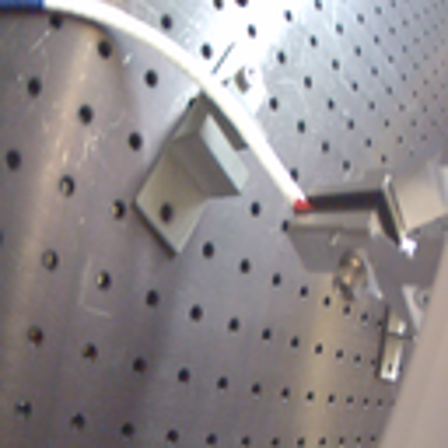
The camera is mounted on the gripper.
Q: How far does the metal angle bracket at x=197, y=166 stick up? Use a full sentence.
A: In this pose, the height of the metal angle bracket at x=197, y=166 is 3cm.
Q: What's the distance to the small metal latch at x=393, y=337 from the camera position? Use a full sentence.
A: In this image, the depth of the small metal latch at x=393, y=337 is roughly 26cm.
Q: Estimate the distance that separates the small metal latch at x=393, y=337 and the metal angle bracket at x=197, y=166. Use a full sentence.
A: From the small metal latch at x=393, y=337 to the metal angle bracket at x=197, y=166 it is 20cm.
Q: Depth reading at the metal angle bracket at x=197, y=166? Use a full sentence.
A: The metal angle bracket at x=197, y=166 sits 16cm from the camera.
